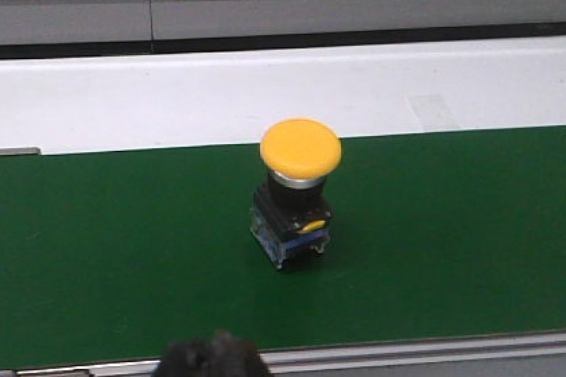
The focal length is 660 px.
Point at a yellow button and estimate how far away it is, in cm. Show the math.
Position in the image: (301, 148)
Endpoints: (260, 148), (340, 148)
Size in pixels = 340 - 260 = 80 px
Physical size ≈ 3.8 cm
Depth = focal length × physical size / size in pixels = 660 × 3.8 / 80 = 31.4 cm
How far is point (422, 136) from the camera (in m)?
0.438
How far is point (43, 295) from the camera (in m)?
0.350
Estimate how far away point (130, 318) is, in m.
0.341
